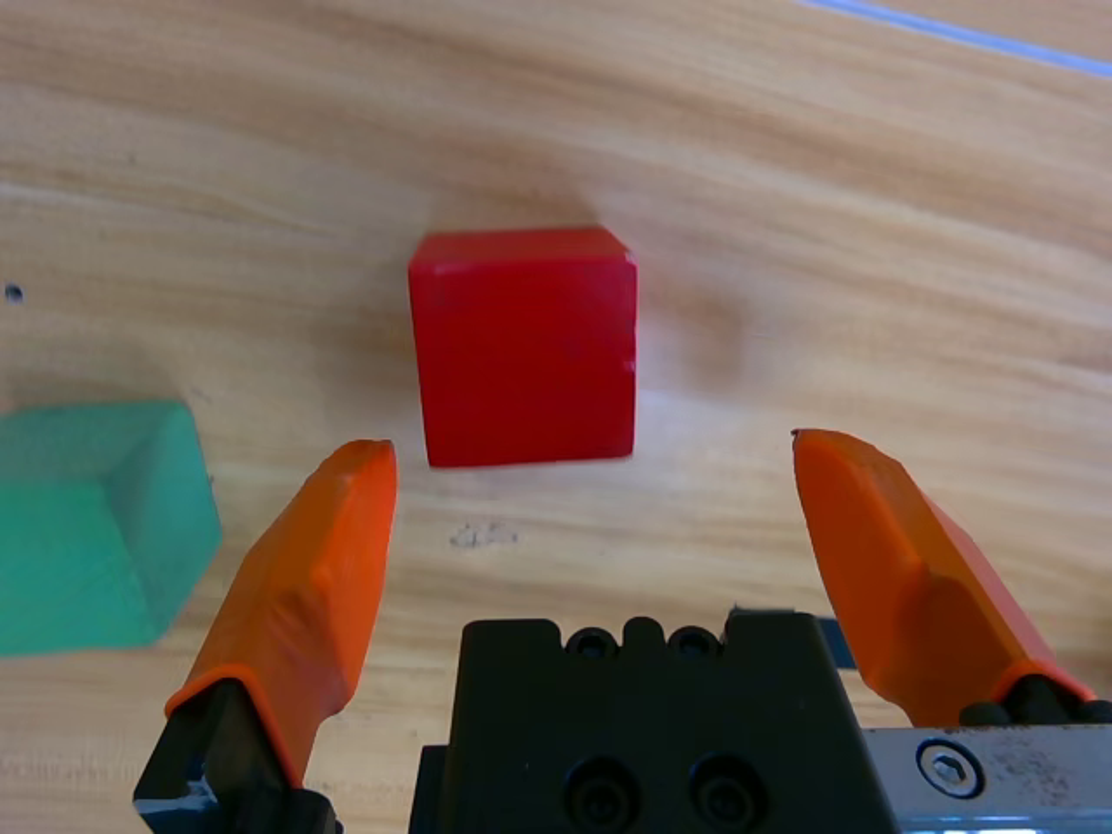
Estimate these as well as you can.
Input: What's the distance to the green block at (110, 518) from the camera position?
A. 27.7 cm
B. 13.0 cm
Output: B
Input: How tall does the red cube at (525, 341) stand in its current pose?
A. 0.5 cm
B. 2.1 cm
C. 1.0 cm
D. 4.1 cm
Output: D
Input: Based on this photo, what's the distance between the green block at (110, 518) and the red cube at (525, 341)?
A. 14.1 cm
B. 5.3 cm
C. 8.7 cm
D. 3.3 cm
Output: C
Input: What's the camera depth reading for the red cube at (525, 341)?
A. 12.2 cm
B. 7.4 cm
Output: A
